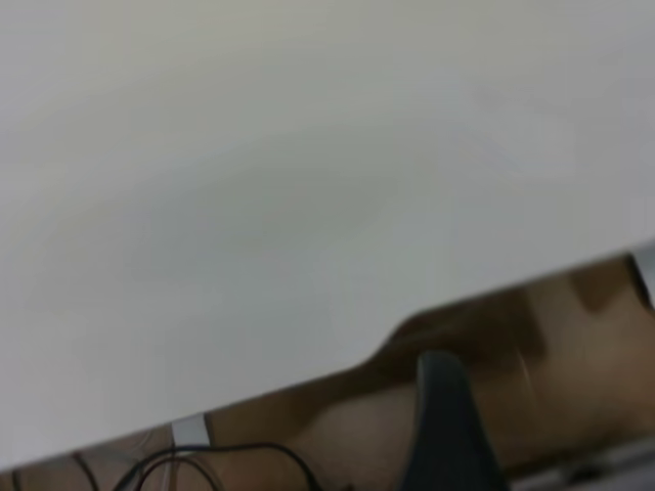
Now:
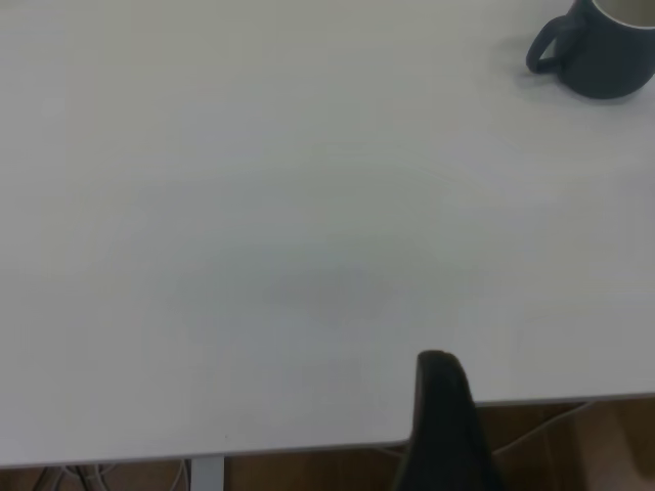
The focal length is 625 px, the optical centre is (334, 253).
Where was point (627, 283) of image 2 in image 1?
[549, 158]
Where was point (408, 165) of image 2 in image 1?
[307, 74]
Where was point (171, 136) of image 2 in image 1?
[36, 92]
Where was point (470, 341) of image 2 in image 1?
[404, 251]
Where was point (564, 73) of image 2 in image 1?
out of view
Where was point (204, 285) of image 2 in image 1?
[116, 253]
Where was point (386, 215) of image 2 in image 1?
[294, 136]
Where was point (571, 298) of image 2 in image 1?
[496, 185]
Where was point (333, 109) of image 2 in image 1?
[211, 26]
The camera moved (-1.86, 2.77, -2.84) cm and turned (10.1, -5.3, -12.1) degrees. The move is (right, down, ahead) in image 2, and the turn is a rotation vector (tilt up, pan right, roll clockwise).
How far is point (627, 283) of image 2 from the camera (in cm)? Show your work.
In image 1: (549, 158)
Lens distortion: small
Corrected for the turn = (549, 158) rotated by (-10.1, 5.3, 12.1) degrees = (619, 322)
Shift in y = 322 - 283 = 39 px
Pixels from centre = 322 - 253 = 69 px
Depth = (focal length * move down - pixels from centre * move ahead) / shift = (625 * 2.77 - 69 * (-2.84)) / 39 = (1731.25 - (-195.96)) / 39 = 1927.21 / 39 = 49.4 cm
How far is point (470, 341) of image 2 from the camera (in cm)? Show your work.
In image 1: (404, 251)
Lens distortion: small
Corrected for the turn = (404, 251) rotated by (-10.1, 5.3, 12.1) degrees = (452, 384)
Shift in y = 384 - 341 = 43 px
Pixels from centre = 384 - 253 = 131 px
Depth = (focal length * move down - pixels from centre * move ahead) / shift = (625 * 2.77 - 131 * (-2.84)) / 43 = (1731.25 - (-372.04)) / 43 = 2103.29 / 43 = 48.9 cm
